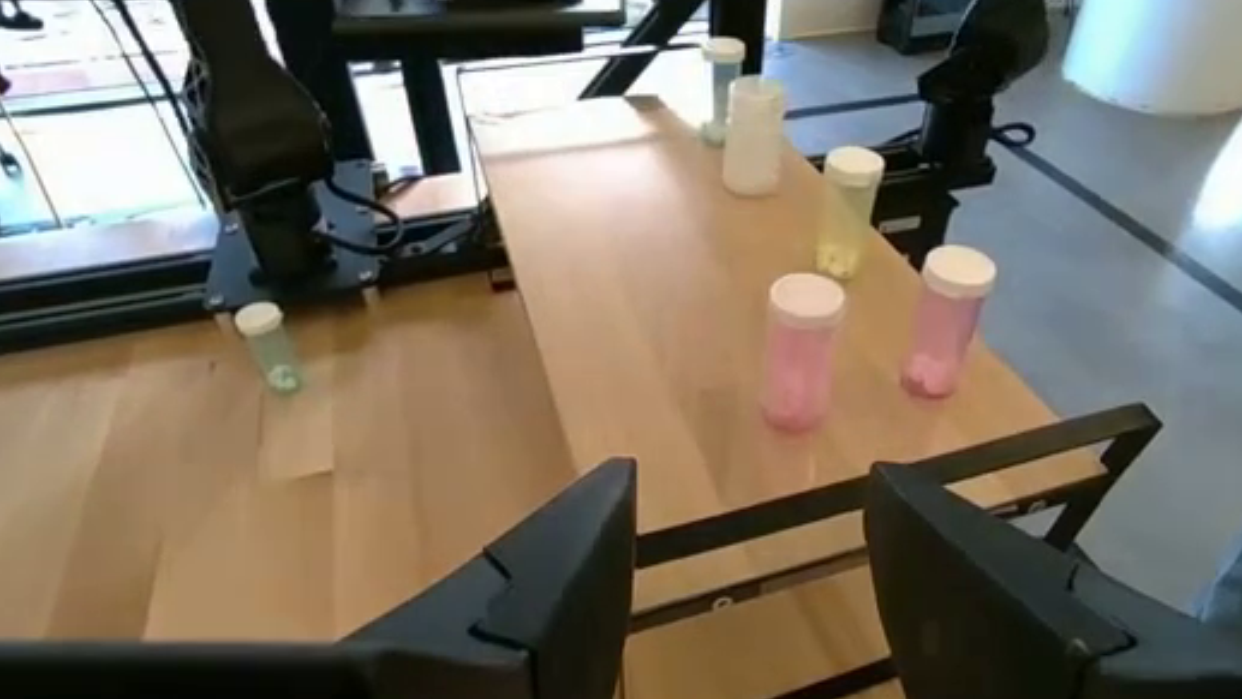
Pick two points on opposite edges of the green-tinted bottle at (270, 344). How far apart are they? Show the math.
True span ≈ 6.8 cm
Edge pixels: (250, 303), (294, 391)
Apparent span = √((294 - 250)² + (391 - 303)²) = 98 px
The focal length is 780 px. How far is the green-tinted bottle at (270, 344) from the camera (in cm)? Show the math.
Depth = focal length · true span / apparent span = 780 · 6.8 / 98 = 54.1 cm
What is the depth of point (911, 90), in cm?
320.5
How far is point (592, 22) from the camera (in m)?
0.979
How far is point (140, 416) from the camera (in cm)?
52.2
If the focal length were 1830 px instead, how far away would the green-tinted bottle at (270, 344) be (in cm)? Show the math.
Depth = focal length · true span / apparent span = 1830 · 6.8 / 98 = 127.0 cm
